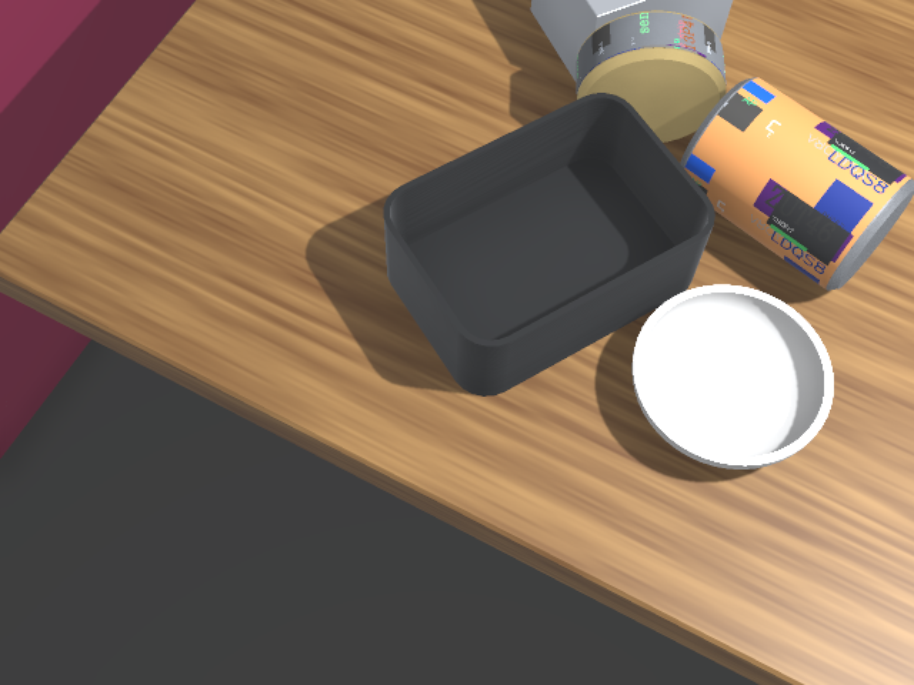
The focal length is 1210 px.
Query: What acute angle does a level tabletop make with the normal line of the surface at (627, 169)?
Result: 0 degrees
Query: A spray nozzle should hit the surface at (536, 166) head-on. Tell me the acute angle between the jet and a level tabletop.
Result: 0 degrees
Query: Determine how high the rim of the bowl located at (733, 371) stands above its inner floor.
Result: 2 cm
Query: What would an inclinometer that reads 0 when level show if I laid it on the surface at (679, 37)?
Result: 12 degrees
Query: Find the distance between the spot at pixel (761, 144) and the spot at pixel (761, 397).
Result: 14 cm
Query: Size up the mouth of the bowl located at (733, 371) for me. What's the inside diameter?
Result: 10 cm
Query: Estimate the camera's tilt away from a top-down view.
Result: 27 degrees
